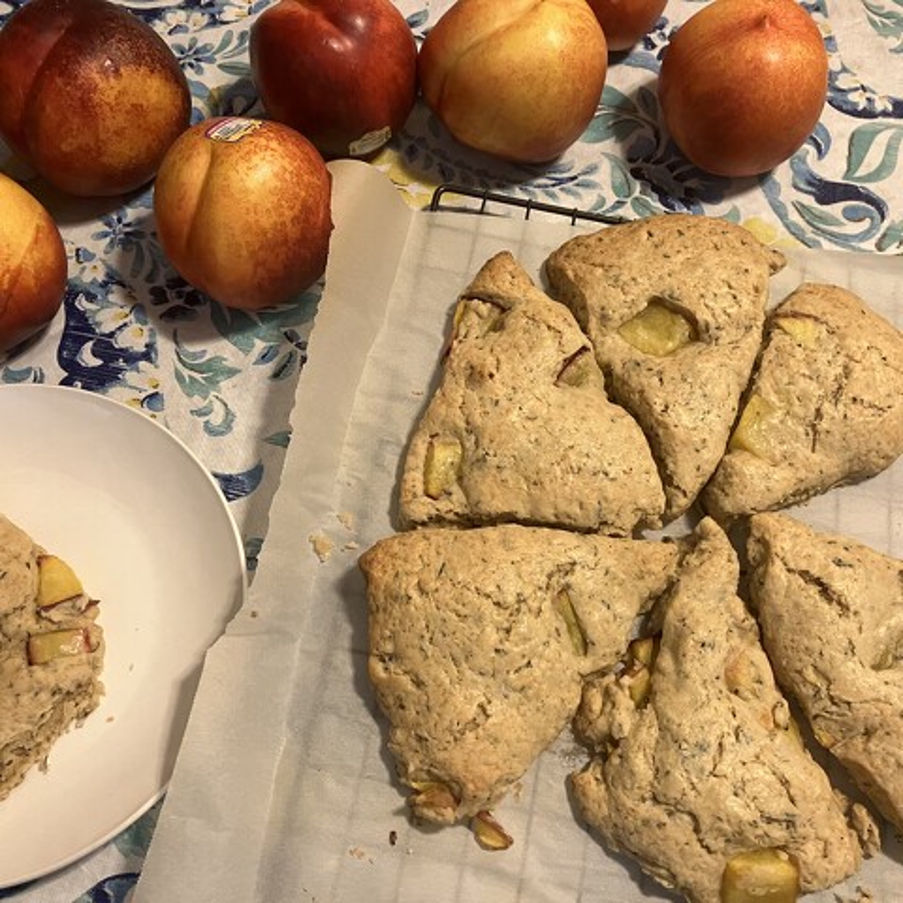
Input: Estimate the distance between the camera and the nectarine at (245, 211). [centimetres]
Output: 53.8 cm
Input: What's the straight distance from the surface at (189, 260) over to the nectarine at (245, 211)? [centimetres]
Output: 3.4 cm
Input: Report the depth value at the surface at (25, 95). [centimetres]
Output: 56.5 cm
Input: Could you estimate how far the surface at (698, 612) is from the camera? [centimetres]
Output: 49.4 cm
